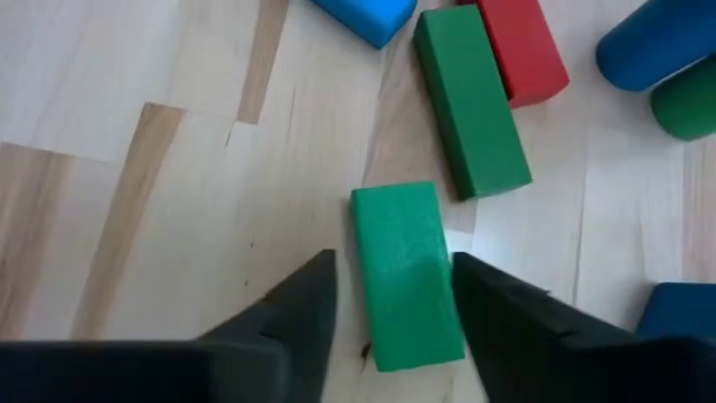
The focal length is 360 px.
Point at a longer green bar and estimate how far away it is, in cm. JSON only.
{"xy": [470, 102], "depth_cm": 13.3}
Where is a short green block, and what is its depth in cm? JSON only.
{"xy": [405, 274], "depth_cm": 12.1}
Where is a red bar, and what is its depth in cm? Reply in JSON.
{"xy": [520, 46], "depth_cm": 13.8}
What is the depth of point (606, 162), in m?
0.148
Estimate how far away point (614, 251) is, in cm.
14.2
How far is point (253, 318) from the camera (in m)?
0.065
